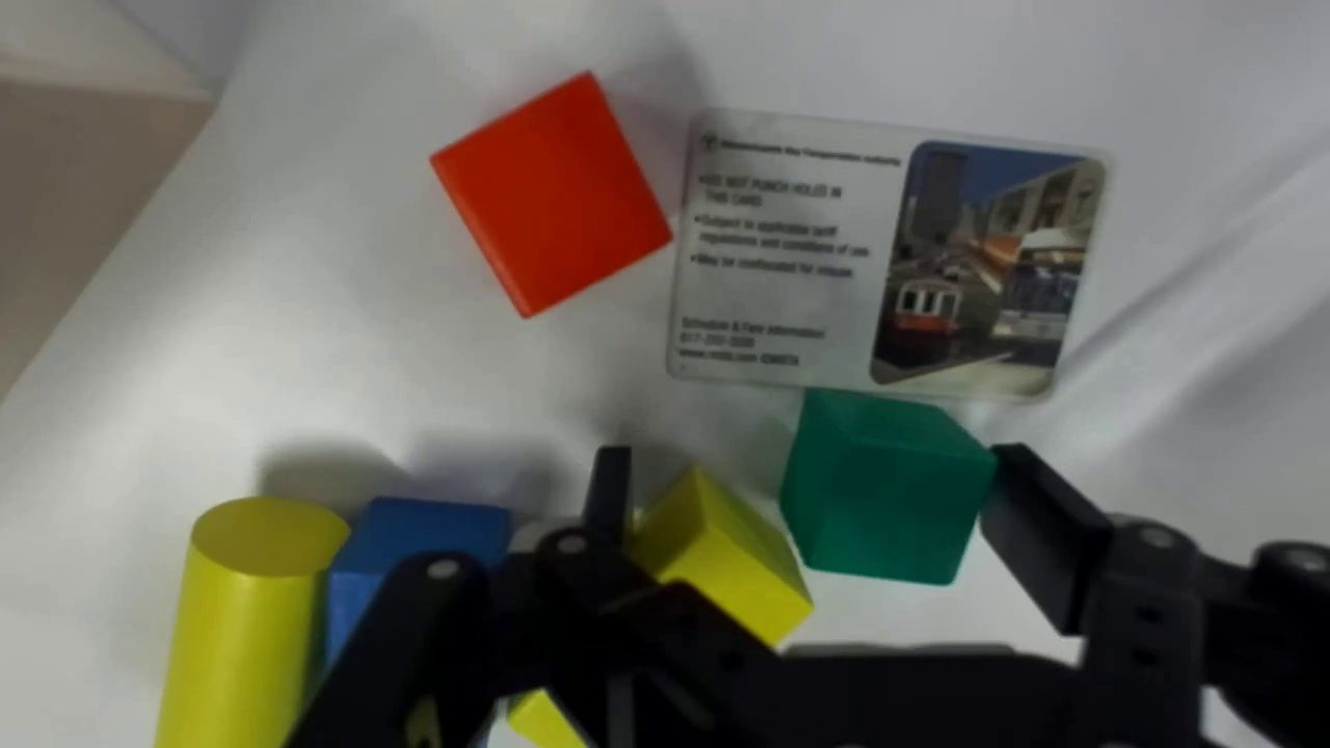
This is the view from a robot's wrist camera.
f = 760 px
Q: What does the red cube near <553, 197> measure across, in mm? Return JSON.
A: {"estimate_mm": 28}
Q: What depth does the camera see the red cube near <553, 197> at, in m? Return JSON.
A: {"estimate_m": 0.118}
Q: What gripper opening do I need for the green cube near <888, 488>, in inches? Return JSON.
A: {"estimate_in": 1.6}
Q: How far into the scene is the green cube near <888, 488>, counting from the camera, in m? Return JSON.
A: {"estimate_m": 0.140}
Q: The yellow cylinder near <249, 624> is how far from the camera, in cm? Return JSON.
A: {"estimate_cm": 13.9}
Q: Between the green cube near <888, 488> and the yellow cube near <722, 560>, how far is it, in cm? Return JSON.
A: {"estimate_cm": 3.4}
